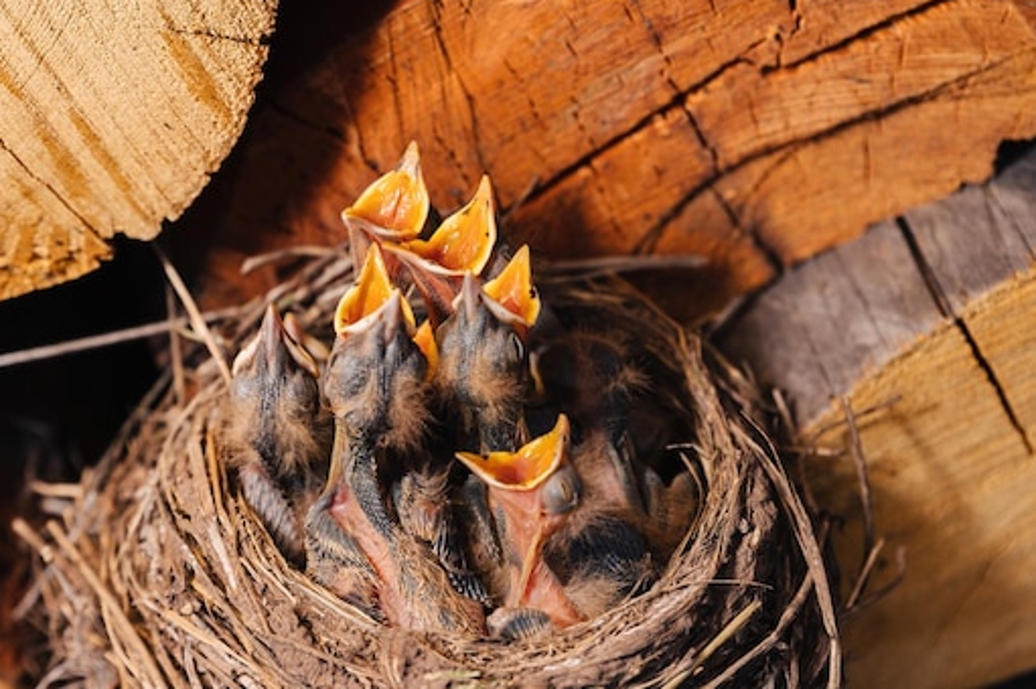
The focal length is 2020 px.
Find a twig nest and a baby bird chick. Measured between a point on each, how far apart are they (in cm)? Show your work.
Twig nest: pixel (282, 629), depth ≈ 33.5 cm
Baby bird chick: pixel (355, 469), depth ≈ 34.2 cm
Difference in the image plane ≈ 2.9 cm
Depth difference = 34.2 - 33.5 = 0.7 cm
Distance = √(difference in the image plane² + depth difference²) = √(2.9² + 0.7²) = 3.0 cm
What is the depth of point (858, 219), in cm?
38.3
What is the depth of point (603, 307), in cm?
37.9
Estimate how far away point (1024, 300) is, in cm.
36.9
